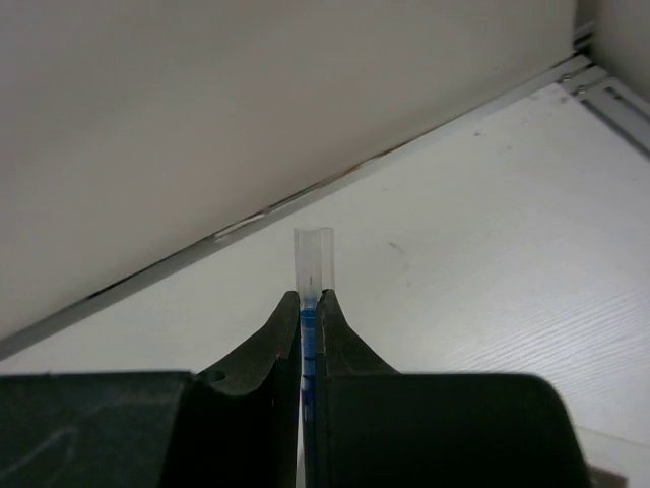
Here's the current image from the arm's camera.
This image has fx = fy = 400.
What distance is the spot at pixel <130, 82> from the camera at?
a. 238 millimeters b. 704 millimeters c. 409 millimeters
c

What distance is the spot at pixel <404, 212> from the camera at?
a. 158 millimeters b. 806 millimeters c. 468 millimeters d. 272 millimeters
c

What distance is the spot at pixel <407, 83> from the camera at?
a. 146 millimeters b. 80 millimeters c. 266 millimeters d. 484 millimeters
d

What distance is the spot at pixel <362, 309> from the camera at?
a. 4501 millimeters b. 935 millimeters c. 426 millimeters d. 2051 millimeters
c

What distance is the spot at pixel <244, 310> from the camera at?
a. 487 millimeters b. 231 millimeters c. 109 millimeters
a

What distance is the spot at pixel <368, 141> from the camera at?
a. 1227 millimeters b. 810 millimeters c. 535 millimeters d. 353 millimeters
c

